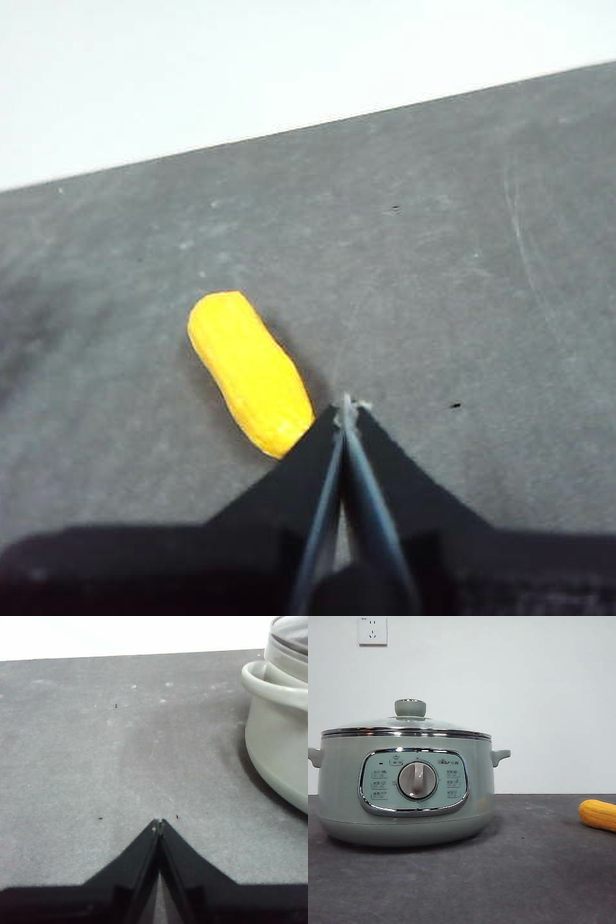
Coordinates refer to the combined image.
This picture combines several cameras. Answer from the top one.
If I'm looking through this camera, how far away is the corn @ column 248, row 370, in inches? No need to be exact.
The corn @ column 248, row 370 sits about 11 in away.
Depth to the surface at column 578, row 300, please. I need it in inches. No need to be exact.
Depth: 13 in.
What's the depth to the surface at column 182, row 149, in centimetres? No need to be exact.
It's 75 cm away.
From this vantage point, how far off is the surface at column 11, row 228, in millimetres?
Maybe 658 mm.
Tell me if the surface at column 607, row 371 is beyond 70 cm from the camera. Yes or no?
No
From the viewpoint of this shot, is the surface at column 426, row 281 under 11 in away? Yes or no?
No
